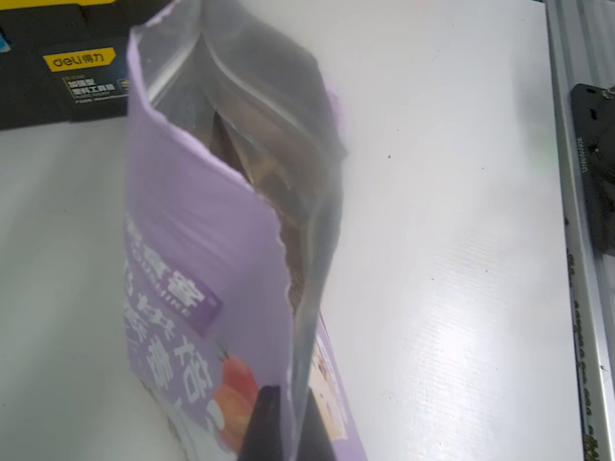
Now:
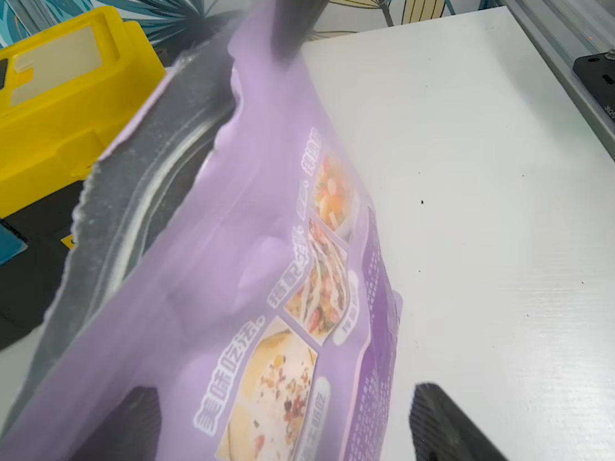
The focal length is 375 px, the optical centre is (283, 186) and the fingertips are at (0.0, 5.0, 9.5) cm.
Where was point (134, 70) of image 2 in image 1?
out of view
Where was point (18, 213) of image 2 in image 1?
[7, 12]
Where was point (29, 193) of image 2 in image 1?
out of view
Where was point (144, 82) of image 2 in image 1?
out of view
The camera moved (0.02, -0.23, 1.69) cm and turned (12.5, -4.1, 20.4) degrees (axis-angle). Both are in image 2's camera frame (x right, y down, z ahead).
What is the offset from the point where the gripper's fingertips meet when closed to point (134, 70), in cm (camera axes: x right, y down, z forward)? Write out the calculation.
Same point in image 1: out of view, so can't triangulate
Estimated depth: about 26.2 cm
Right of the camera: about -10.5 cm
Down from the camera: about -7.6 cm
From the fingertips = (right, down, depth) - fingertips = (-10.5, -7.6, 26.2) - (0.0, 5.0, 9.5) = (-10.5, -12.6, 16.7) cm
If I closed now, would that point be between the fingertips? no
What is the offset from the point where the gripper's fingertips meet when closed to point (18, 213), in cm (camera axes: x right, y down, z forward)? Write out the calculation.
Same point in image 1: (7, 12)
Lens distortion: small, but non-square pixels can throw off triangulation
Estimated depth: about 26.5 cm
Right of the camera = (x - centre x) * depth / focal length = (18 - 283) * 26.5 / 375 = -18.7 cm
Down from the camera = (y - centre y) * depth / focal length = (213 - 186) * 26.5 / 375 = 1.9 cm
From the fingertips = (right, down, depth) - fingertips = (-18.7, 1.9, 26.5) - (0.0, 5.0, 9.5) = (-18.7, -3.1, 17.0) cm
If I closed now, would that point be between the fingertips? no
